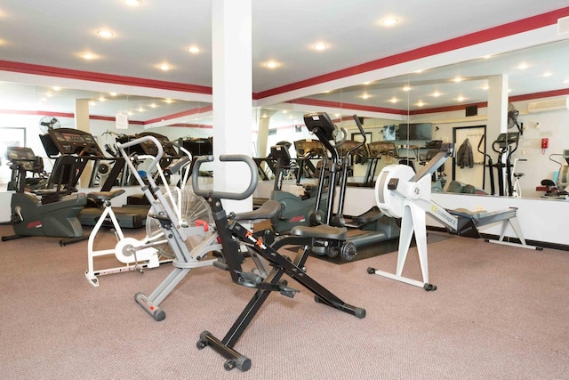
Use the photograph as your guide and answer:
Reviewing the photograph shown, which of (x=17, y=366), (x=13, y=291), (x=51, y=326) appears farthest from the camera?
(x=13, y=291)

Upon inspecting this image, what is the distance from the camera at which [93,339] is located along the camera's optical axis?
2211mm

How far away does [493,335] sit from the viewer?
2.26m

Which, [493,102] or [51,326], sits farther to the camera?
[493,102]

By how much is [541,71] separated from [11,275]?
606 centimetres

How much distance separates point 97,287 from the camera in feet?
10.3

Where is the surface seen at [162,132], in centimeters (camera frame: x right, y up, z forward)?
(-260, 123, 803)

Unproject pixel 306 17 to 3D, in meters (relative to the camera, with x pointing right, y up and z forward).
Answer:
(0.26, 2.08, 4.55)

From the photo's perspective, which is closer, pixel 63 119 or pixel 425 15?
pixel 425 15

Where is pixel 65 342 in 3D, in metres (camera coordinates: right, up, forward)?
(-1.26, -0.88, 2.18)

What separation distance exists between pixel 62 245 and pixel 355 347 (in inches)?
158

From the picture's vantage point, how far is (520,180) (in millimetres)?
4777

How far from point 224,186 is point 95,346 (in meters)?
2.04

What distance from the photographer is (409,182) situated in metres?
3.20

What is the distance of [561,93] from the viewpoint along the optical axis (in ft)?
14.4

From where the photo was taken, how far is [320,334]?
2.29 metres

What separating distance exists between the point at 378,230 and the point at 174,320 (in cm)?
310

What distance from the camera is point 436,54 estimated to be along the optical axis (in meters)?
5.45

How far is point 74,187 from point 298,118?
4.46 metres

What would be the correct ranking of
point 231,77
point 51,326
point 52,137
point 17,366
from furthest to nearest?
point 52,137 > point 231,77 > point 51,326 > point 17,366

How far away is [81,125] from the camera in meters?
7.17

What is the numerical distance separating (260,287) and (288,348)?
42 cm

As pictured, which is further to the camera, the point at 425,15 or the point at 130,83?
the point at 130,83
